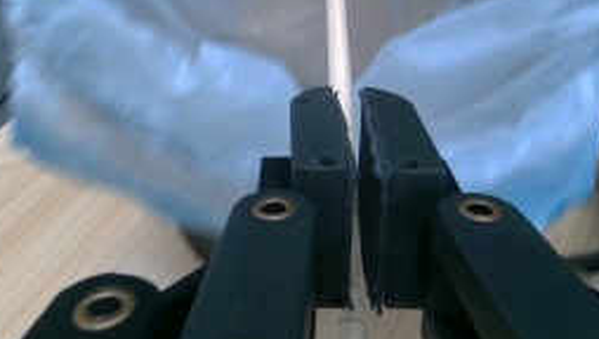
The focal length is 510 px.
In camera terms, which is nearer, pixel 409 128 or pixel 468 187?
pixel 409 128

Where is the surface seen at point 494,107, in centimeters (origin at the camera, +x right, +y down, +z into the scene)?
(7.0, -2.3, 18.2)

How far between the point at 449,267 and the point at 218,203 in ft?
0.298

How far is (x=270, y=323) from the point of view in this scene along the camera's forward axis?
5.7 cm

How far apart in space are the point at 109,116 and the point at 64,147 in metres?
0.030

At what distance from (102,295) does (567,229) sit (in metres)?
0.443

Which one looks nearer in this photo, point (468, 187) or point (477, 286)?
point (477, 286)

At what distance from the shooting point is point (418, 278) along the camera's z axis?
8.9cm

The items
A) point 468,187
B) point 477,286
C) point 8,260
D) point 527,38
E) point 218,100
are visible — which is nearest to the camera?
point 477,286

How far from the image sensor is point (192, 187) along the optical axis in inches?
5.99

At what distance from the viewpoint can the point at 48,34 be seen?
0.159m

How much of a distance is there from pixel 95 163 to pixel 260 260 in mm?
119

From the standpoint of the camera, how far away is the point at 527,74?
0.603ft

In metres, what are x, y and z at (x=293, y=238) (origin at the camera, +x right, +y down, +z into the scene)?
(-0.001, 0.009, 0.070)

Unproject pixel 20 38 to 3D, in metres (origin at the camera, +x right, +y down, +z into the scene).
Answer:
(-0.090, -0.042, 0.164)

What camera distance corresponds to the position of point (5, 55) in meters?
1.189

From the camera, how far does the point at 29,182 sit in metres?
0.424

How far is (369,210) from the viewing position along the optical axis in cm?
9.5

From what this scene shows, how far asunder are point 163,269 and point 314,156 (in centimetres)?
34.1

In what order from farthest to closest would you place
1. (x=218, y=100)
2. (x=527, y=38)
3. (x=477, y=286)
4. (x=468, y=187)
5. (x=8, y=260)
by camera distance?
(x=8, y=260)
(x=527, y=38)
(x=218, y=100)
(x=468, y=187)
(x=477, y=286)

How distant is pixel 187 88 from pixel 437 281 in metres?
0.110

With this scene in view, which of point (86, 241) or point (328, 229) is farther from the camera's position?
point (86, 241)

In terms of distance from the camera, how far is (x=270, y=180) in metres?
0.095
